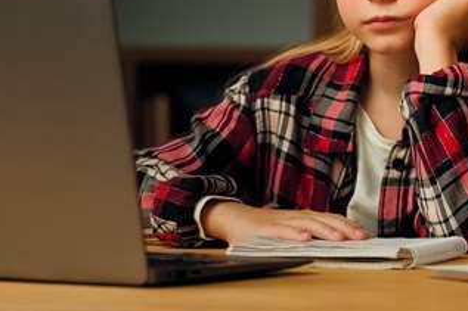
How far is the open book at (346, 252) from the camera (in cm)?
177.4
